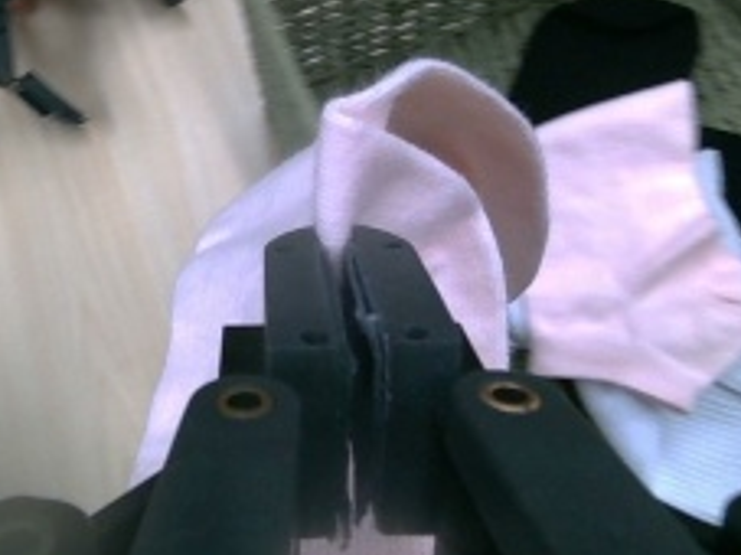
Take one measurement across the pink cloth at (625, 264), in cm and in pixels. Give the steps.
Physical span ≈ 12.9 cm
Edge pixels: (575, 112), (673, 407)
Span in pixels = √((673 − 575)² + (407 − 112)²) = 311 px
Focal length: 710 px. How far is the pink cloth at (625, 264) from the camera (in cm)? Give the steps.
Depth = focal length × physical span / span in pixels = 710 × 12.9 / 311 = 29.5 cm
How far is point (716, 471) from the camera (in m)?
0.288
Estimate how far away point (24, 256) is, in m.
0.381
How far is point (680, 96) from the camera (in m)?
0.302
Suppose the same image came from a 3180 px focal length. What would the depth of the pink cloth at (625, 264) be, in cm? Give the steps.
Depth = focal length × physical span / span in pixels = 3180 × 12.9 / 311 = 131.9 cm
